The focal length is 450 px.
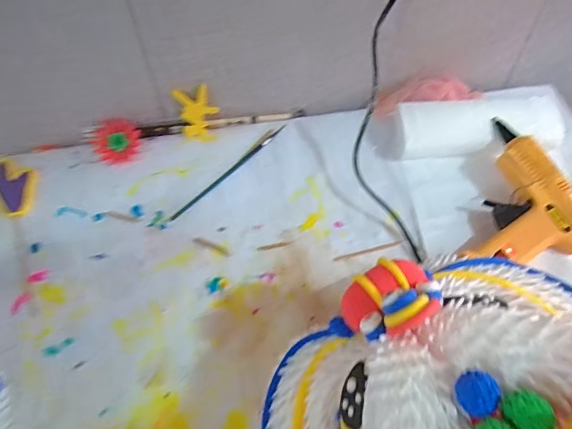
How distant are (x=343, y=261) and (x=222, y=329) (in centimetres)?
12.2

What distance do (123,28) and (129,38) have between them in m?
0.011

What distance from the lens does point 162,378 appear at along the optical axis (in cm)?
35.0

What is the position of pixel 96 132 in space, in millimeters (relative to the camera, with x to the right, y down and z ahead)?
(-196, -84, 475)

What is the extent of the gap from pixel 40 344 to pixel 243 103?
11.66 inches

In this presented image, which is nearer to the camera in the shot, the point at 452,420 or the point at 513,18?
the point at 452,420

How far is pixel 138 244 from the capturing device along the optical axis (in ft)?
1.378

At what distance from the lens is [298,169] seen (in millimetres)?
462

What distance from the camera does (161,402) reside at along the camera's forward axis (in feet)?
1.107

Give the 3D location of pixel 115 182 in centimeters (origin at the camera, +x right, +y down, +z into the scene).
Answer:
(-17.1, -3.2, 45.8)

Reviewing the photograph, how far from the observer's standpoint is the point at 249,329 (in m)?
0.372

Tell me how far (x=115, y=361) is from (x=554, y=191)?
15.73 inches

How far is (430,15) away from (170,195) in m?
0.308

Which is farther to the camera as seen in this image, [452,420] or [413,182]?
[413,182]

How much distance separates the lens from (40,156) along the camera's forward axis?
47.8 cm

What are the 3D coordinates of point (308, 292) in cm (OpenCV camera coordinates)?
(1.9, 6.8, 38.7)

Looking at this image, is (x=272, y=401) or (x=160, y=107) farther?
(x=160, y=107)

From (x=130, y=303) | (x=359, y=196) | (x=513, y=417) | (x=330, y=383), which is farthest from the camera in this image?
(x=359, y=196)

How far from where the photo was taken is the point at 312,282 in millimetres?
392

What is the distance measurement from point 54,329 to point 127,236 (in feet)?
0.330

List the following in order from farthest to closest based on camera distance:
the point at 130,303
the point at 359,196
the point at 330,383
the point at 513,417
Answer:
the point at 359,196 > the point at 130,303 > the point at 330,383 > the point at 513,417

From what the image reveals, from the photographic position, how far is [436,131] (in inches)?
17.48

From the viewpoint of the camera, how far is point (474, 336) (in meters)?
0.211
